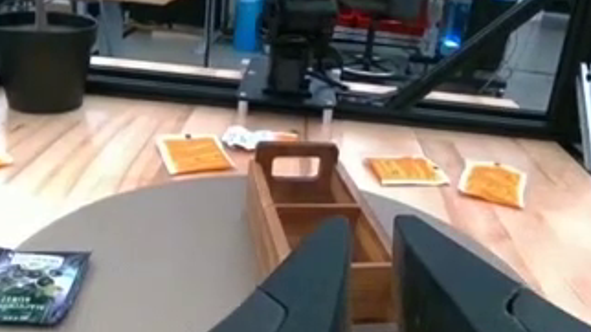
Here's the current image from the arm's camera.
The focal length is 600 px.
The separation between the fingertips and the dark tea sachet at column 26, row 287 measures 33.2 cm.
